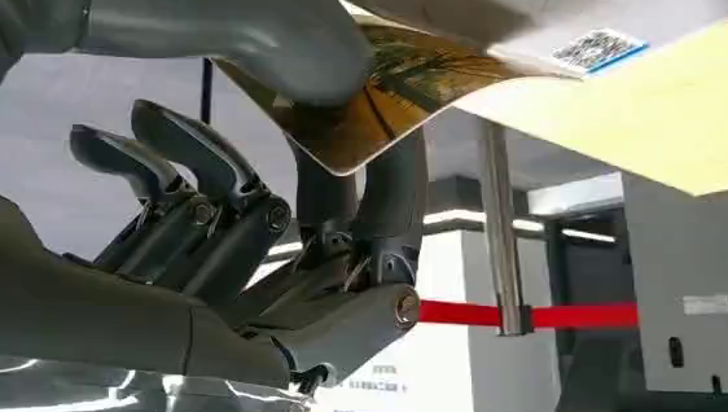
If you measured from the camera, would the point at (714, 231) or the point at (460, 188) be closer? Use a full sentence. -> Comparing the point at (714, 231) and the point at (460, 188), the smaller distance from the camera belongs to the point at (714, 231).
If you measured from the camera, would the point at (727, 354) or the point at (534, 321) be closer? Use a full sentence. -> Comparing the point at (727, 354) and the point at (534, 321), the smaller distance from the camera belongs to the point at (727, 354).
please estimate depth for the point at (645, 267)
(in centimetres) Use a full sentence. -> The point at (645, 267) lies at roughly 99.4 cm from the camera.
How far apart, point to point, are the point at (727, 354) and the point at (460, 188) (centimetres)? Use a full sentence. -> The estimated distance from the point at (460, 188) to the point at (727, 354) is 247.9 cm.
